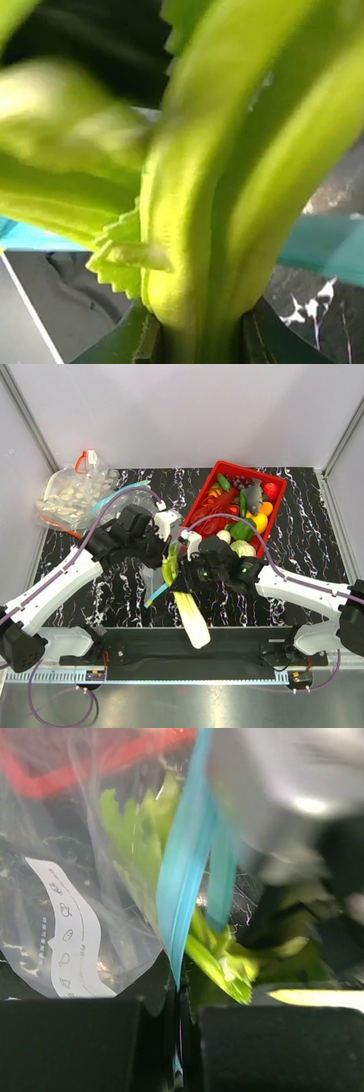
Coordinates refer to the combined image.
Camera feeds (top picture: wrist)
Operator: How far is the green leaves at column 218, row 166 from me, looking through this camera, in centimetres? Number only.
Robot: 9.9
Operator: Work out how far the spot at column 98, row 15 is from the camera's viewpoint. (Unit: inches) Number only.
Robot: 3.7
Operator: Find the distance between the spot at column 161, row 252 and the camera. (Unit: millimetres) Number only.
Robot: 102
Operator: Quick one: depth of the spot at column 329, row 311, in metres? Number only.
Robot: 0.276
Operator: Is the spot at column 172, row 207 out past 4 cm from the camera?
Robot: yes
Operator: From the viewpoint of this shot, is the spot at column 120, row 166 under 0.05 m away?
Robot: no
